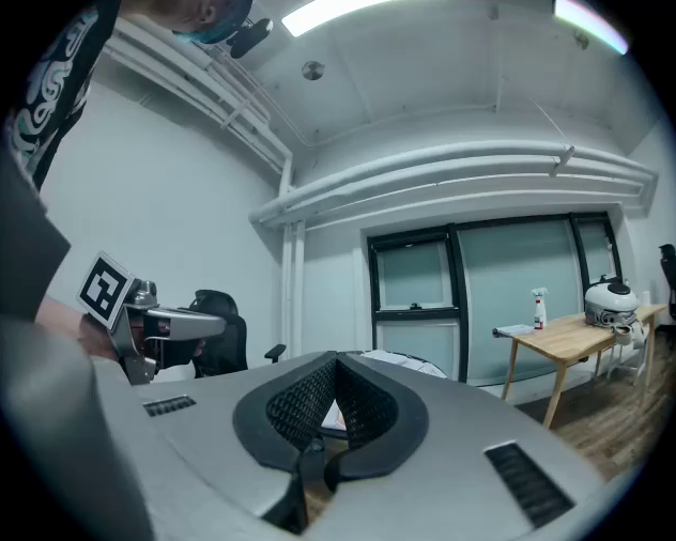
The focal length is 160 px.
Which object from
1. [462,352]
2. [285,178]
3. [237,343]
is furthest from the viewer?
[285,178]

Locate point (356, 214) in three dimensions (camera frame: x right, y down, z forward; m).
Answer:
(0.191, -0.575, 1.589)

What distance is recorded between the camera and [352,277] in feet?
4.982

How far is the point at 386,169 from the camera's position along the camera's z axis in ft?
3.239

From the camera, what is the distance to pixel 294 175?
2009mm

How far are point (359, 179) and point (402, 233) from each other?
30.94 inches

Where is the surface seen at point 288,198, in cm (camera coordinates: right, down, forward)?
(-44.7, -64.9, 134.2)

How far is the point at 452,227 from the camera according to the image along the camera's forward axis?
4.428 feet

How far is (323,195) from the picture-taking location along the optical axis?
1.384m

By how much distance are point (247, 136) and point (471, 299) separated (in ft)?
8.958

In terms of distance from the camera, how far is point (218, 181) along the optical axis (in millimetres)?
1263

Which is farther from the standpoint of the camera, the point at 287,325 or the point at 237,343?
the point at 287,325

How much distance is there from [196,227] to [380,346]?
2.106 m

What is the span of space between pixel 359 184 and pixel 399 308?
4.109 ft

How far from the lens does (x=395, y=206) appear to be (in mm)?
1419

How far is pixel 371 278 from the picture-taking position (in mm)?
1686

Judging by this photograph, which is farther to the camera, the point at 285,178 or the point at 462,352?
the point at 285,178
